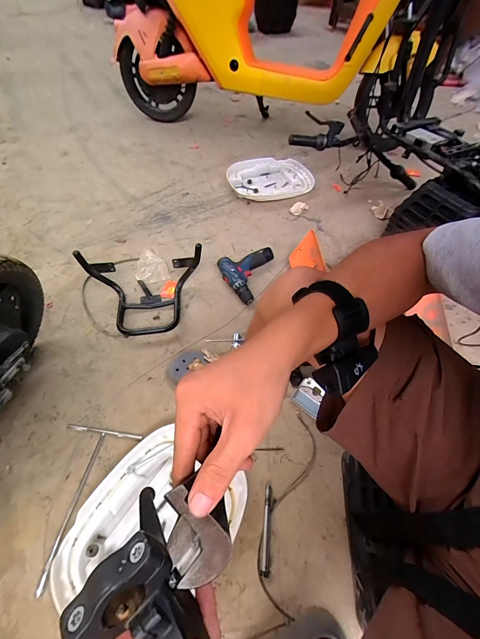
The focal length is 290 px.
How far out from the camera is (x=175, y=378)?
2.341 ft

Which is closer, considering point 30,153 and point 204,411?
point 204,411

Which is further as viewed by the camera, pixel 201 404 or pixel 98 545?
pixel 98 545

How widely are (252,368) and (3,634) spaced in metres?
0.707

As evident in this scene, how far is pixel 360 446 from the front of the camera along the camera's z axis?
399 millimetres

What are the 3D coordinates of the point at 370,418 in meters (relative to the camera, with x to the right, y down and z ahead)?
(0.165, 0.124, 0.363)

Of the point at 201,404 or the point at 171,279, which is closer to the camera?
the point at 201,404

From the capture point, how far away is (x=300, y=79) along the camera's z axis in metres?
1.444

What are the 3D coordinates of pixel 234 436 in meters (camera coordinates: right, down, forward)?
(-0.003, 0.078, 0.193)

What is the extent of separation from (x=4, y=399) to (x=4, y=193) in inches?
41.01

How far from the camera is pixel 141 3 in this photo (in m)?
1.212

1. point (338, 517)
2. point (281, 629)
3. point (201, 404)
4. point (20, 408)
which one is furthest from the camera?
point (20, 408)

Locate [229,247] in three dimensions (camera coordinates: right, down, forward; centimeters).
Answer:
(-3.7, -26.7, 106.5)

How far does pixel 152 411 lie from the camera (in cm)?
70.8

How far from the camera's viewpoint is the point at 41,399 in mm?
711

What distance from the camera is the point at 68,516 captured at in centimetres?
58.4

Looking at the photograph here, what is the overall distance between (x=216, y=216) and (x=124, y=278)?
45.4 centimetres

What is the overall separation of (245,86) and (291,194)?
0.663m

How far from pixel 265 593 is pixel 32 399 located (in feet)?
2.164

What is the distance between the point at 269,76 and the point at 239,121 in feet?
1.419

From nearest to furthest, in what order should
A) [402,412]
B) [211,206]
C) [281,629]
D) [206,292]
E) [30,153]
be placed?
[402,412], [281,629], [206,292], [211,206], [30,153]

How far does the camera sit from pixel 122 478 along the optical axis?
602mm

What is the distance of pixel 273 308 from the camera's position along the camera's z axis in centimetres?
35.4
